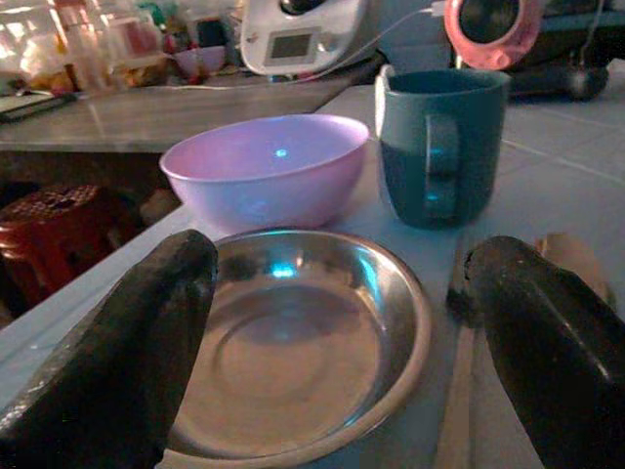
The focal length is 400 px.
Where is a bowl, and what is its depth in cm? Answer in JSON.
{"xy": [266, 190], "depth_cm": 22.0}
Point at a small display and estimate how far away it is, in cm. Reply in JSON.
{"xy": [287, 46], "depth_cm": 84.8}
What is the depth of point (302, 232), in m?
0.232
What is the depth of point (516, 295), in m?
0.076
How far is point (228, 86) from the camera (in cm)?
95.3
